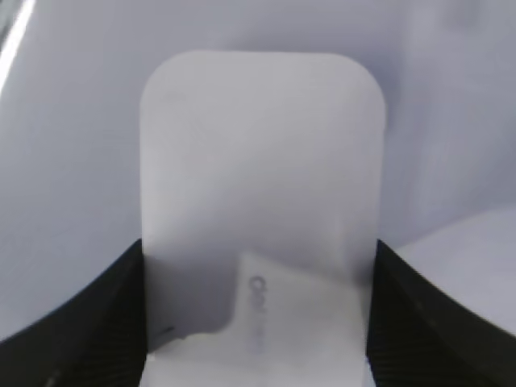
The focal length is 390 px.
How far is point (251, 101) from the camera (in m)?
0.097
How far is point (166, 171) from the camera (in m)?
0.099
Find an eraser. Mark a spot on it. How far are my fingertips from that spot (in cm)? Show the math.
Where the fingertips would meet: pixel (256, 261), depth ≈ 12.1 cm
Eraser: pixel (259, 178), depth ≈ 10.0 cm
Ahead = object depth - fingertip depth = 10.0 - 12.1 = -2.1 cm
Right of the fingertips ≈ 0.1 cm
Down from the fingertips ≈ -2.5 cm
Distance = √(ahead² + right² + down²) = √((-2.1)² + 0.1² + (-2.5)²) = 3.3 cm
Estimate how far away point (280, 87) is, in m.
0.097
